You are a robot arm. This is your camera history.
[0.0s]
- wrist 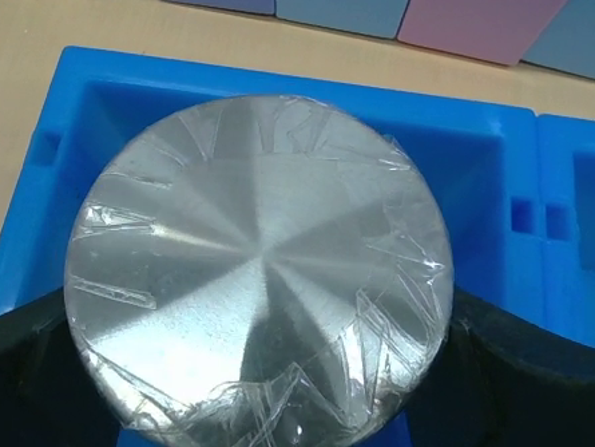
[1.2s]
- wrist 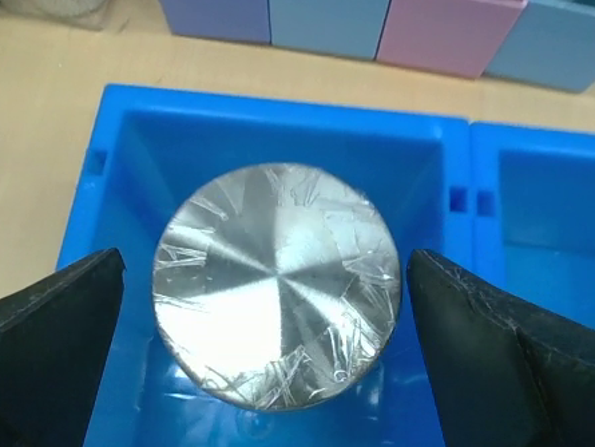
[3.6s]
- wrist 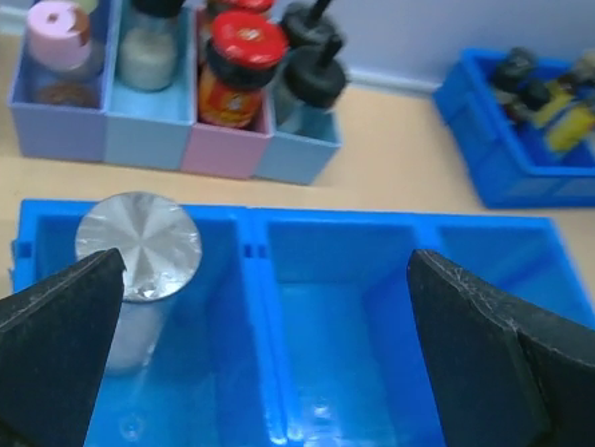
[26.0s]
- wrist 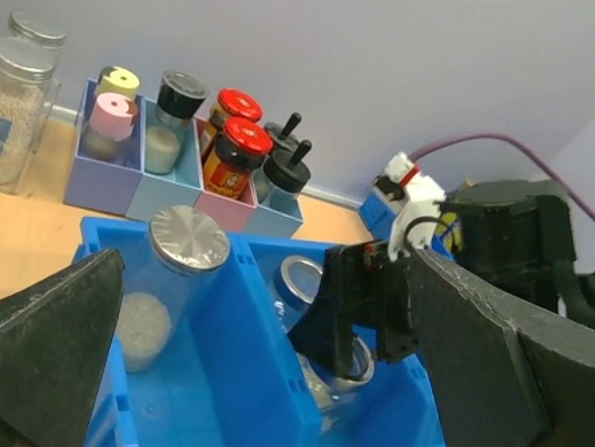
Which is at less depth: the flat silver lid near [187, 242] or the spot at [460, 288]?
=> Comparing the flat silver lid near [187, 242] and the spot at [460, 288], the smaller distance from the camera belongs to the spot at [460, 288].
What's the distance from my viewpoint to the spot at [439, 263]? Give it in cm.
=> In camera coordinates, the spot at [439, 263] has a depth of 13.1 cm.
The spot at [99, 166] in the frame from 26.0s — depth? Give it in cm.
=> The distance from the camera to the spot at [99, 166] in the frame from 26.0s is 55.7 cm.
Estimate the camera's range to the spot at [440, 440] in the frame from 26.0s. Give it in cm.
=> The camera is separated from the spot at [440, 440] in the frame from 26.0s by 51.4 cm.
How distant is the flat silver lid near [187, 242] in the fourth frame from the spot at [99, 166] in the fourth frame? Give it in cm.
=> A straight line from the spot at [99, 166] in the fourth frame to the flat silver lid near [187, 242] in the fourth frame would be 21.0 cm long.
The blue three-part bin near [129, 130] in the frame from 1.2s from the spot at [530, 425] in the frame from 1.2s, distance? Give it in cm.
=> Taking depth into account, the blue three-part bin near [129, 130] in the frame from 1.2s and the spot at [530, 425] in the frame from 1.2s are 18.1 cm apart.
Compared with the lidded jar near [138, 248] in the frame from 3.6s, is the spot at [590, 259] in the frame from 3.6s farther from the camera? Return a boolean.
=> True
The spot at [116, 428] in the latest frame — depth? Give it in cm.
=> The spot at [116, 428] in the latest frame appears at a camera distance of 32.7 cm.
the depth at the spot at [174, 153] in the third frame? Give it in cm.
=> The spot at [174, 153] in the third frame is at a depth of 48.1 cm.
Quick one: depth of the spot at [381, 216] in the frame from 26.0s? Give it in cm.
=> Measured from the camera, the spot at [381, 216] in the frame from 26.0s is 88.7 cm away.
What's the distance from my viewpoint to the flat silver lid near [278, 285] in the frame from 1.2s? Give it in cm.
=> The estimated depth of the flat silver lid near [278, 285] in the frame from 1.2s from the camera is 13.1 cm.
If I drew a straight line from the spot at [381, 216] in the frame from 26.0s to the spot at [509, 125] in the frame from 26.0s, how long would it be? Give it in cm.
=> The 3D distance between the spot at [381, 216] in the frame from 26.0s and the spot at [509, 125] in the frame from 26.0s comes to 28.7 cm.
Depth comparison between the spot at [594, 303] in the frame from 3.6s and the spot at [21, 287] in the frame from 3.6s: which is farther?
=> Ranking the spot at [594, 303] in the frame from 3.6s and the spot at [21, 287] in the frame from 3.6s by depth, the farther comes out as the spot at [594, 303] in the frame from 3.6s.
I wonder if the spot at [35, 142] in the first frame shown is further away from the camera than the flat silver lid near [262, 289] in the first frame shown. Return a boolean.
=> True
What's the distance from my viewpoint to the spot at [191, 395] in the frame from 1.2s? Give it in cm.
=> The photo places the spot at [191, 395] in the frame from 1.2s at a depth of 27.3 cm.
